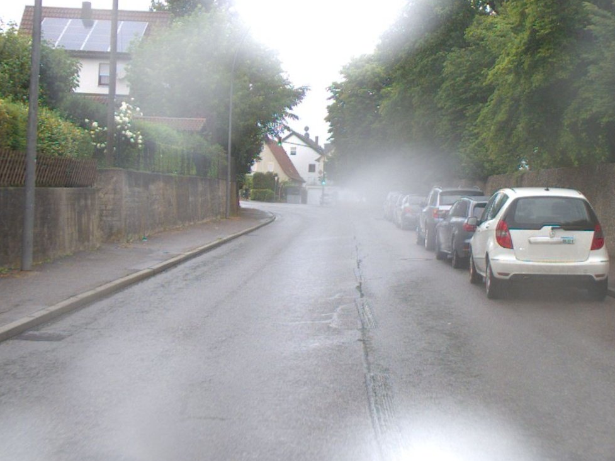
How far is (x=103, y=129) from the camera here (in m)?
26.8

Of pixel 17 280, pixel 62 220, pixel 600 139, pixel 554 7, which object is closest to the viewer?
pixel 17 280

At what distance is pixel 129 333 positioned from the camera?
11.0 meters

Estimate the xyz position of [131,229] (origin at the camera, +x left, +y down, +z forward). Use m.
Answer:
(4.53, -0.02, 26.59)

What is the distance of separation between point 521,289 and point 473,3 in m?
41.8

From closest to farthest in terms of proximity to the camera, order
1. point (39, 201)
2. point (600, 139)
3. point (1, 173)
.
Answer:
point (1, 173), point (39, 201), point (600, 139)

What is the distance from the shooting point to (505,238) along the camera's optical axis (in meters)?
14.6

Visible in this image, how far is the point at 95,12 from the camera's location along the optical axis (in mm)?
60298

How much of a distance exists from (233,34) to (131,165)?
24660mm

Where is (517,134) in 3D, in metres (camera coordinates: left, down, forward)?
(-5.24, -2.28, 25.12)

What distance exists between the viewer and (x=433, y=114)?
5783cm

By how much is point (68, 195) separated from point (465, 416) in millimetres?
15163

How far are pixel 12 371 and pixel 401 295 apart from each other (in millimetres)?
7211

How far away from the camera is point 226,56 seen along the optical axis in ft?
164

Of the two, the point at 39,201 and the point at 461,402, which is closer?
the point at 461,402

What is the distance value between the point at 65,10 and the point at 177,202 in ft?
99.3

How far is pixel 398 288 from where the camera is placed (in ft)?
52.3

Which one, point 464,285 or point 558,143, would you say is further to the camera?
point 558,143

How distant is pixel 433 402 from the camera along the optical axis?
7479 mm

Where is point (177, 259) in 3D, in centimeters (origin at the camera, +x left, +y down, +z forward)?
(262, 56, 2076)

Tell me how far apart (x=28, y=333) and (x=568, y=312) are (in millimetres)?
6804

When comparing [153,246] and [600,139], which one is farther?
[600,139]

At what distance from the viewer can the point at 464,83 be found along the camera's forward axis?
1894 inches
